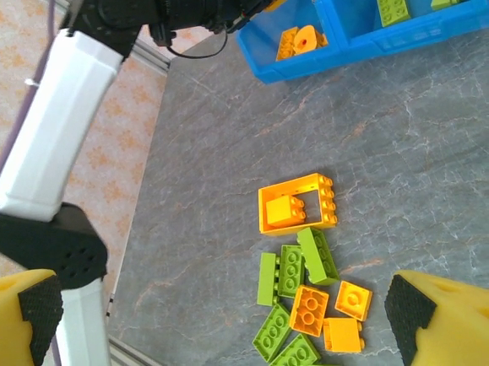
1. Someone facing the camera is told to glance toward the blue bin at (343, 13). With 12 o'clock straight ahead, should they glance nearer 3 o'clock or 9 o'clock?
9 o'clock.
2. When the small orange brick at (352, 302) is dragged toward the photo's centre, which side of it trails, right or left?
Right.
